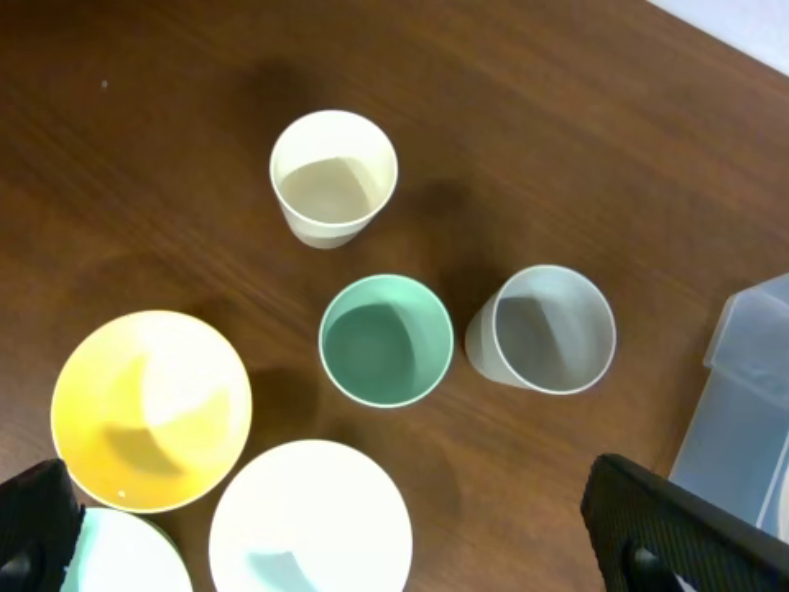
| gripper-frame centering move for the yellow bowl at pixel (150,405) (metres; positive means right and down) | [-0.128, 0.156] |
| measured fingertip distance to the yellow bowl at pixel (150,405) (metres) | 0.303 |
